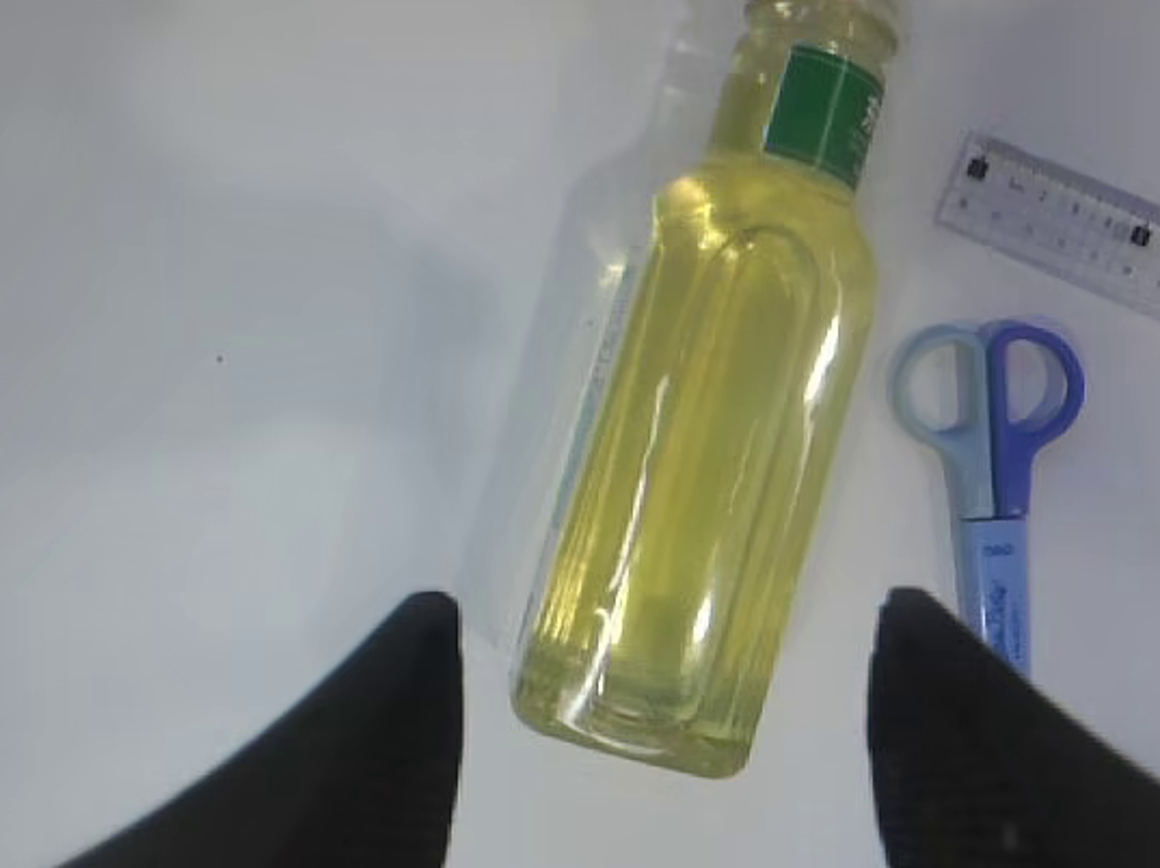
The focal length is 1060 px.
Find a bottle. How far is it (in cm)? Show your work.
Pixel: (692, 493)
Endpoints: (628, 317), (854, 382)
Apparent span = √((854 - 628)² + (382 - 317)²) = 235 px
Physical span ≈ 5.8 cm
Depth = focal length · physical span / apparent span = 1060 · 5.8 / 235 = 26.2 cm
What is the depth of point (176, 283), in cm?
29.3
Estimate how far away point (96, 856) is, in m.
0.069
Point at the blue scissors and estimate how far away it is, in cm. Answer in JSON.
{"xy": [988, 452], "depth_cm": 30.3}
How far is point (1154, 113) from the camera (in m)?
0.313
